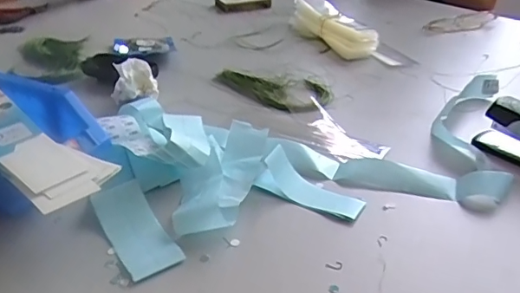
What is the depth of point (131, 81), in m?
0.596
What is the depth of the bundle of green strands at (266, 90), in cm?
67.4
